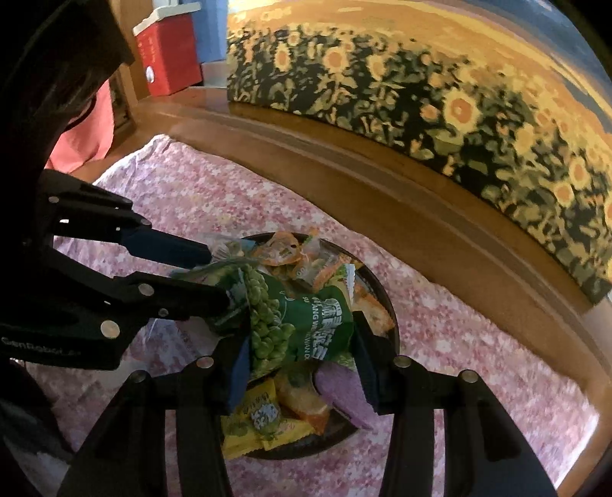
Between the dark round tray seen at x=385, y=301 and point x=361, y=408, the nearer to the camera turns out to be point x=361, y=408.
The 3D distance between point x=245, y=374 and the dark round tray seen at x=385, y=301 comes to 11.5 centimeters.
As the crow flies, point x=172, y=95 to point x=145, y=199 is 27.6 centimeters.
